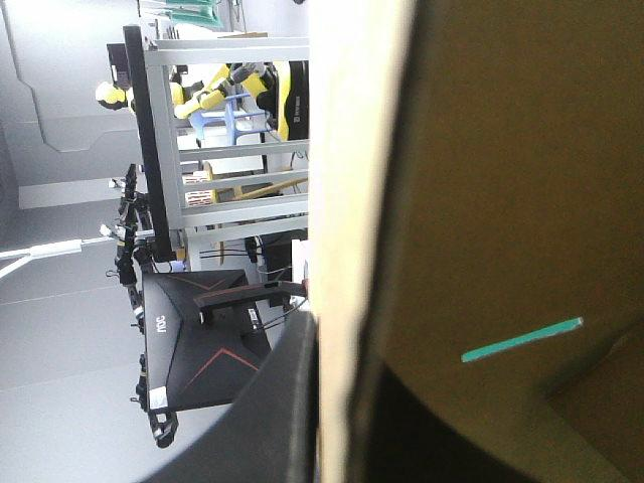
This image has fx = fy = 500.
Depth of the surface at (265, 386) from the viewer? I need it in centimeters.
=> 8.4cm
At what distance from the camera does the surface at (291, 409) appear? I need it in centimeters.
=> 7.7cm
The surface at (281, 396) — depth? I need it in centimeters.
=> 8.0cm
